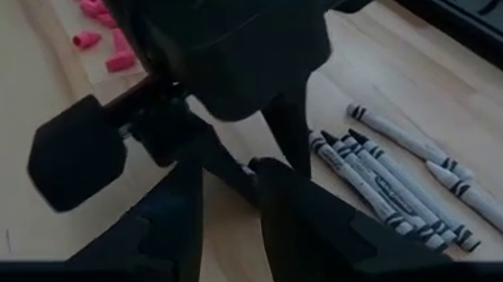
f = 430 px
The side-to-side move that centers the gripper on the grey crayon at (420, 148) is 13 cm to the right.
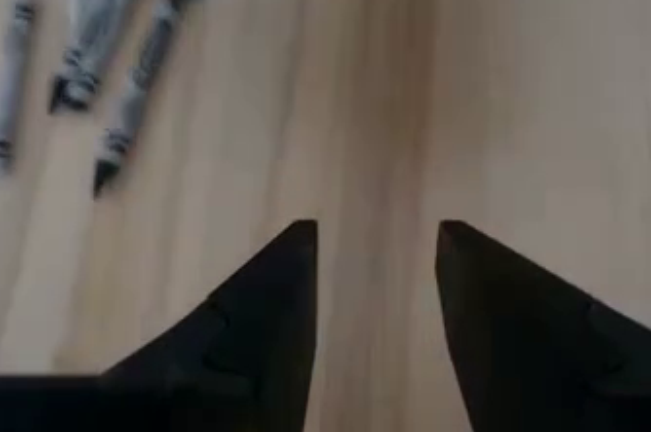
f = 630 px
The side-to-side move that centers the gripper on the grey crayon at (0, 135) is 14 cm to the left.
